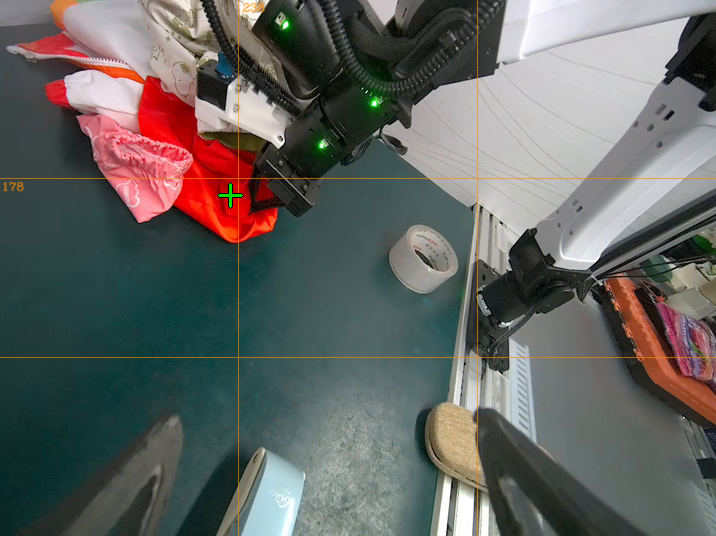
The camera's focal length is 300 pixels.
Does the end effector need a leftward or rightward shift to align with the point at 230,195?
left
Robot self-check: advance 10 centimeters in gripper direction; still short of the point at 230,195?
yes
